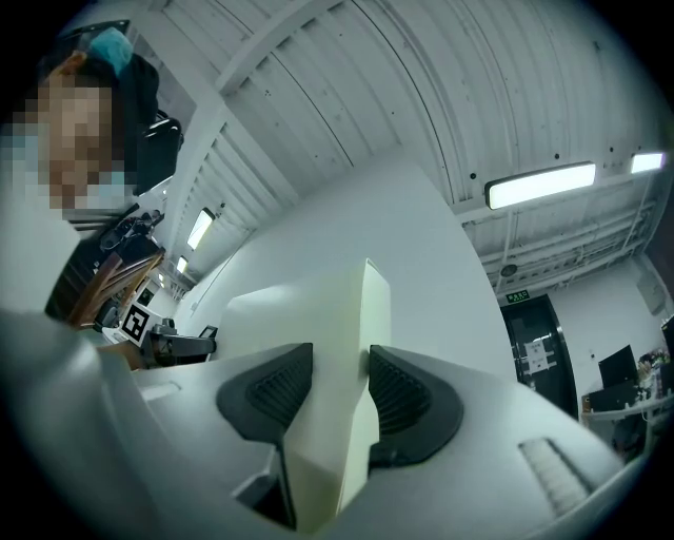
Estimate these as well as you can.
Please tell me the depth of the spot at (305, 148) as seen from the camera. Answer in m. 1.198 m
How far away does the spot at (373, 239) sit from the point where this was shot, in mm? 364 mm
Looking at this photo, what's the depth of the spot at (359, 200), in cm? 58.6 cm
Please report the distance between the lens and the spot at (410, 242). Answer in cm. 29.1 cm
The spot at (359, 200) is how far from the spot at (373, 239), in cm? 29.5 cm
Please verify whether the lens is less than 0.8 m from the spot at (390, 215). yes
